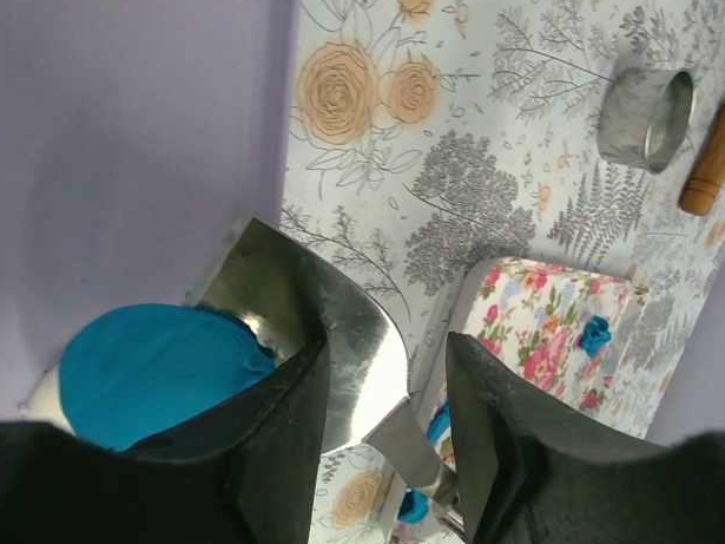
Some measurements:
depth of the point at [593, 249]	403 millimeters.
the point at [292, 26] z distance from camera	182 millimeters.
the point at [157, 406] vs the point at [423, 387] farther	The point at [423, 387].
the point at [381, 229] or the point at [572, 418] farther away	The point at [381, 229].
